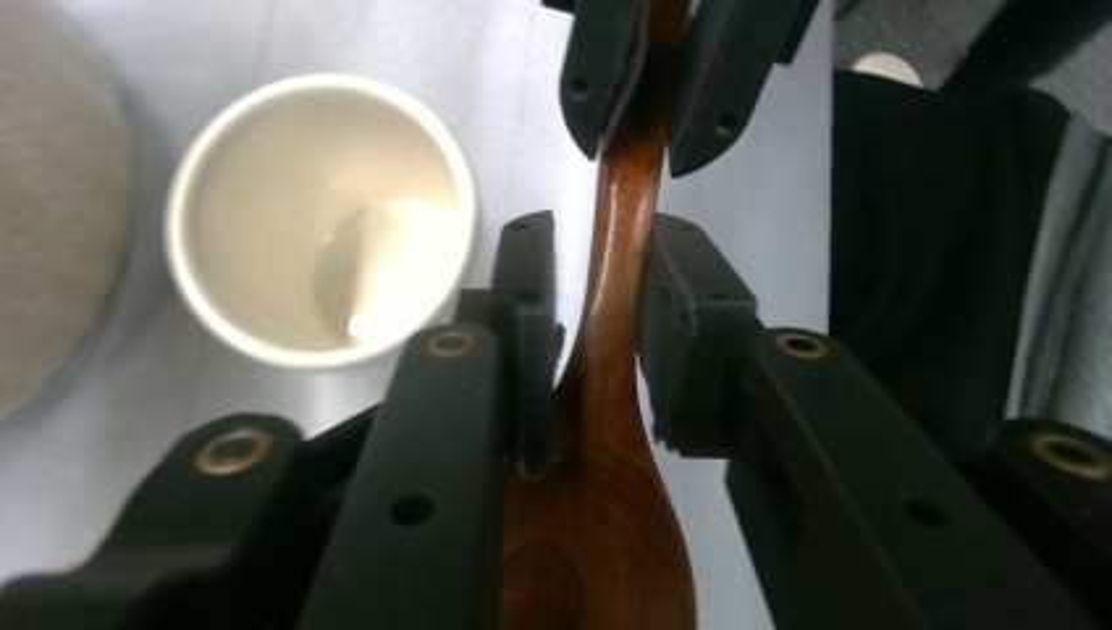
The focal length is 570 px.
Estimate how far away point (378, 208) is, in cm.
18.3
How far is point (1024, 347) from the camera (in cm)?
24.9
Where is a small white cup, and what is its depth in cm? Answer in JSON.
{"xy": [321, 206], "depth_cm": 16.4}
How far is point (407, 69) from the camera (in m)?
0.20
